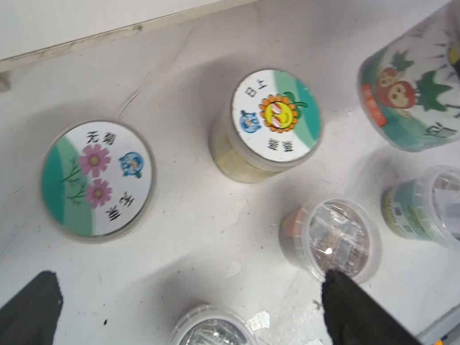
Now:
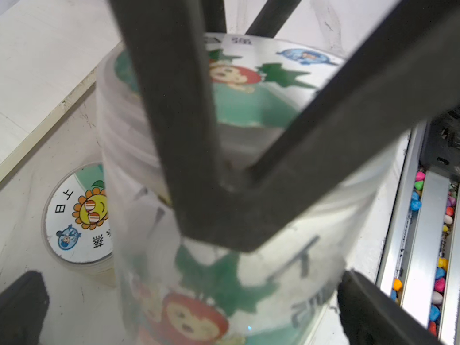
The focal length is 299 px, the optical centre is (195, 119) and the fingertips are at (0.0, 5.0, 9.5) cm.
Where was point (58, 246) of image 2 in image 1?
[239, 123]
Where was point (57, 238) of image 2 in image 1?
[240, 116]
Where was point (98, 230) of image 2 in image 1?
[277, 135]
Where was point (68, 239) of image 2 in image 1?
[249, 124]
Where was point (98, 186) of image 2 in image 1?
[288, 97]
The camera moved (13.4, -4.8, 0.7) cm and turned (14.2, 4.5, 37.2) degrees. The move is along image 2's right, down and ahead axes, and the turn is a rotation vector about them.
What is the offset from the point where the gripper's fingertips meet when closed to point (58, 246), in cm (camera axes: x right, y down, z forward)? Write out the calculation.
In image 1: (239, 123)
Lens distortion: small
With the camera's turn undone = (239, 123) rotated by (-14.2, -4.5, -37.2) degrees = (234, 172)
Shift in x = 234 − 58 = 176 px
Pixels from centre = 234 − 195 = 39 px
Depth = (focal length × move right − pixels from centre × move ahead) ÷ shift = (299 × 13.4 − 39 × 0.7) ÷ 176 = (4006.6 − 27.3) ÷ 176 = 3979.3 ÷ 176 = 22.6 cm
Right of the camera ≈ -10.4 cm
Down from the camera ≈ 9.0 cm
Offset = (right, down, depth) − fingertips = (-10.4, 9.0, 22.6) − (0.0, 5.0, 9.5) = (-10.4, 4.0, 13.1) cm
Between the fingers? no
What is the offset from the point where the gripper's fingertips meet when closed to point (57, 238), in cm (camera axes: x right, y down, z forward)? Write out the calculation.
In image 1: (240, 116)
Lens distortion: small
With the camera's turn undone = (240, 116) rotated by (-14.2, -4.5, -37.2) degrees = (231, 166)
Shift in x = 231 − 57 = 174 px
Pixels from centre = 231 − 195 = 36 px
Depth = (focal length × move right − pixels from centre × move ahead) ÷ shift = (299 × 13.4 − 36 × 0.7) ÷ 174 = (4006.6 − 25.2) ÷ 174 = 3981.4 ÷ 174 = 22.9 cm
Right of the camera ≈ -10.5 cm
Down from the camera ≈ 8.6 cm
Offset = (right, down, depth) − fingertips = (-10.5, 8.6, 22.9) − (0.0, 5.0, 9.5) = (-10.5, 3.6, 13.4) cm
Between the fingers? no
